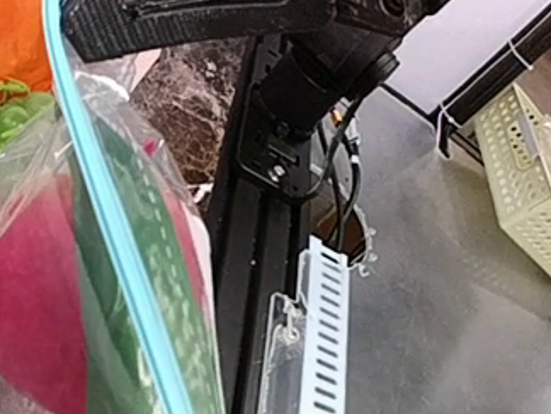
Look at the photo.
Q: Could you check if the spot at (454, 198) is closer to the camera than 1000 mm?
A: Yes.
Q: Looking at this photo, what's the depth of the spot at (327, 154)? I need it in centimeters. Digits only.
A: 49.1
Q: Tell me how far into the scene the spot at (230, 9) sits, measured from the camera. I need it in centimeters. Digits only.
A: 14.7
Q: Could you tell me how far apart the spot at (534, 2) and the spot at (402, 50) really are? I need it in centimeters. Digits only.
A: 18.1
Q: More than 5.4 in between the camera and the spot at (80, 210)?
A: No.
